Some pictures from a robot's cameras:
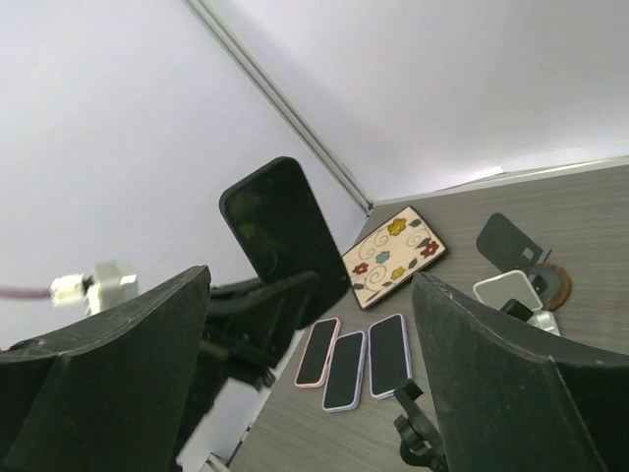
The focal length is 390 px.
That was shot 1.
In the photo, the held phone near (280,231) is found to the left of the gripper.
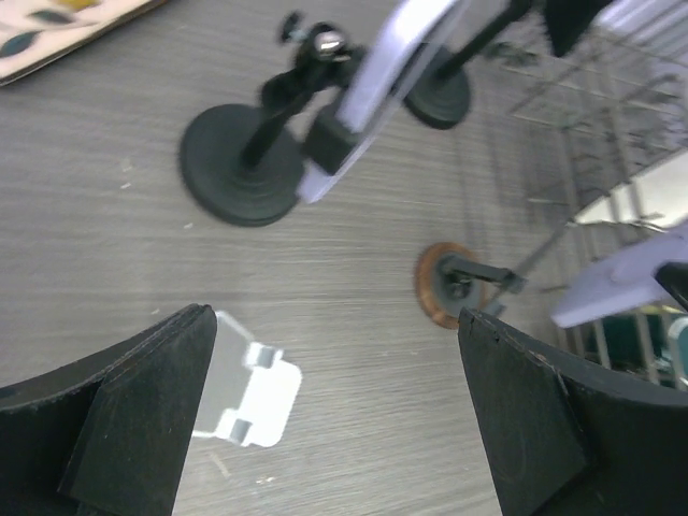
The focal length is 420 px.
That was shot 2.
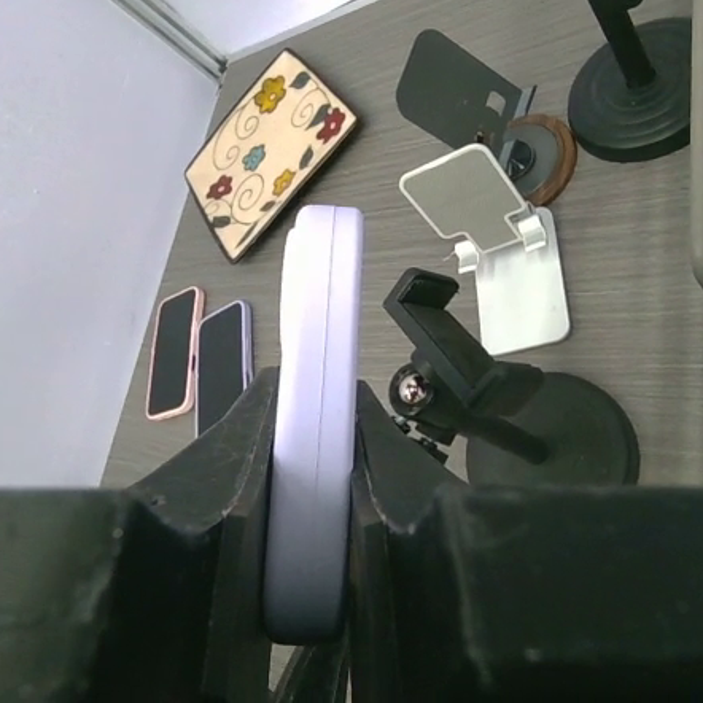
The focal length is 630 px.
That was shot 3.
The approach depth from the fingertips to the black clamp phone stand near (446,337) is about 8.8 centimeters.
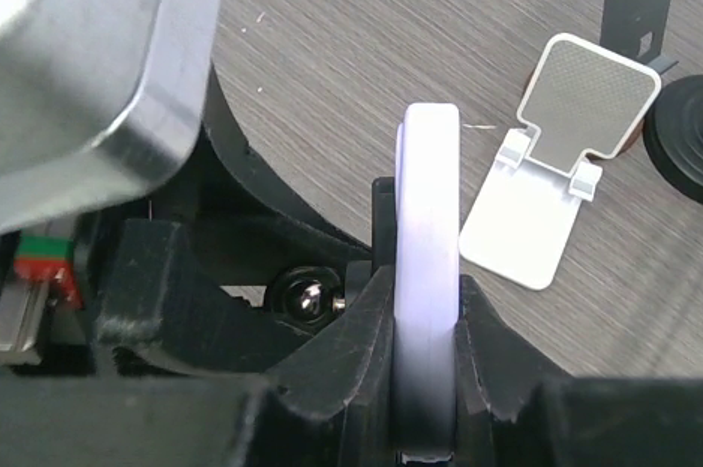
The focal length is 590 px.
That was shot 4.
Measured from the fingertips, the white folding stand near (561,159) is 24.3 centimeters away.
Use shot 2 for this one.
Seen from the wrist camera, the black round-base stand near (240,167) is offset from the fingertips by 8.3 centimeters left.
